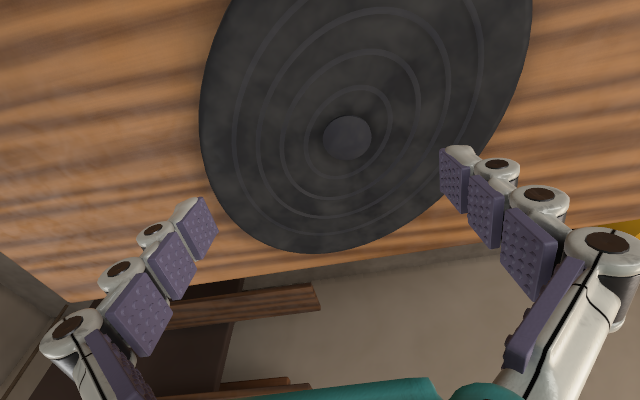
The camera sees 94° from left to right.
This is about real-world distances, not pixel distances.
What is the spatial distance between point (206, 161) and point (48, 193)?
27.8 centimetres

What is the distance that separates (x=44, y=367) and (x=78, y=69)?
2217 mm

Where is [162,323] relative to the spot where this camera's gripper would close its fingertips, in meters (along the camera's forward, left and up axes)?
(-0.043, 0.057, -0.048)

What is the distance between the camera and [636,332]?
1219mm

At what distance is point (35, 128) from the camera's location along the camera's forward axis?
1.284 feet

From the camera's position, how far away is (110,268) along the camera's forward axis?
108 mm

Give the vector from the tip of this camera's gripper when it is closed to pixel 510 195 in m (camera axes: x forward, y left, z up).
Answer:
(-0.055, -0.061, -0.002)

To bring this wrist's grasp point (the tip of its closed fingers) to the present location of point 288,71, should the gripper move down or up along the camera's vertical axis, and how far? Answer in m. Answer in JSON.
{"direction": "up", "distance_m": 0.136}

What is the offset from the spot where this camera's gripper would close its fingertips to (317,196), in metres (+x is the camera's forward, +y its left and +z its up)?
(0.280, 0.004, 0.001)

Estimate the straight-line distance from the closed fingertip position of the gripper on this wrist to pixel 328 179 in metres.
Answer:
0.264

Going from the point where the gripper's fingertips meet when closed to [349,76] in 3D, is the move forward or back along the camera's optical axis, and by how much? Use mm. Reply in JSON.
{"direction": "forward", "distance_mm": 177}

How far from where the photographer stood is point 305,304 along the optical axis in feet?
4.154

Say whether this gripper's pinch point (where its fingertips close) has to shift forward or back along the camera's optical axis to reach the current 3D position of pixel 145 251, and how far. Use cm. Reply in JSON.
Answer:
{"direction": "back", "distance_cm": 3.3}

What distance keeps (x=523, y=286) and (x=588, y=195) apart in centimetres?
52.2

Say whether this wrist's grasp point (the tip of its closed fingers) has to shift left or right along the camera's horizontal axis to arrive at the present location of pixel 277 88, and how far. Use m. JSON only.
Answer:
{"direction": "left", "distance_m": 0.048}

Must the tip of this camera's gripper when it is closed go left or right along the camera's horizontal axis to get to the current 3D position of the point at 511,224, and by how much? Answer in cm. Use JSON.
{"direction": "right", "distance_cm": 5.7}

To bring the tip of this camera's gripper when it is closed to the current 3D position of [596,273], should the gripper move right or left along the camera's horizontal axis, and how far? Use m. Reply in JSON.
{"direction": "right", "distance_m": 0.061}

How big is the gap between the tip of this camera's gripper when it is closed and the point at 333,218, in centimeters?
31.1

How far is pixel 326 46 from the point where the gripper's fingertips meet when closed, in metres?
0.222

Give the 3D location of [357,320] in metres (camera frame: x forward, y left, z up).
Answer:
(1.525, -0.192, -0.617)
